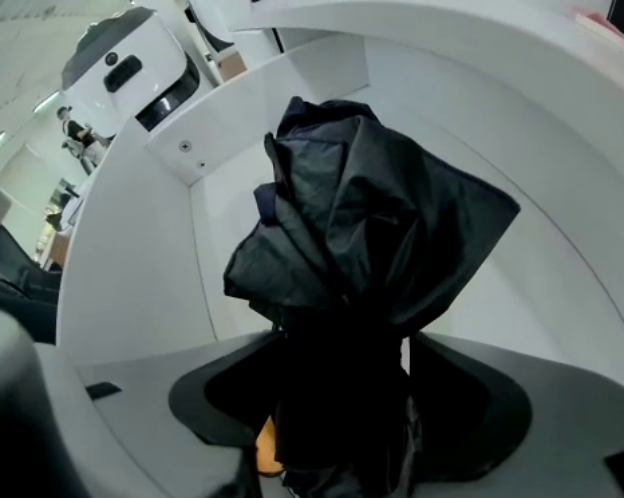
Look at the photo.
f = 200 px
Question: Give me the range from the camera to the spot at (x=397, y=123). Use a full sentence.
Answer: Along the camera's viewing axis, the spot at (x=397, y=123) is 189 mm out.

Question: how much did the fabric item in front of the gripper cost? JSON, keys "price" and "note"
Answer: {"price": null, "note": "can't tell the price from a photo"}

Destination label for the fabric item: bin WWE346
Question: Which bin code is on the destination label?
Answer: The destination label says bin WWE346.

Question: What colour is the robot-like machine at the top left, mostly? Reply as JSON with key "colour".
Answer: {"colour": "white"}

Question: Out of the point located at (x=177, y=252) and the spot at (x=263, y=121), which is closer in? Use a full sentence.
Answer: Looking at the point located at (x=177, y=252) and the spot at (x=263, y=121), what sits nearer the lens is the point located at (x=177, y=252).

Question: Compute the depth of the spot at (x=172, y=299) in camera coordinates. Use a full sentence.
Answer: Looking through the camera, the spot at (x=172, y=299) is about 165 mm away.

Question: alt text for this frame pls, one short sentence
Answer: Wrist-camera view of a bunched-up dark fabric item at the gripper, with a white surface behind it.

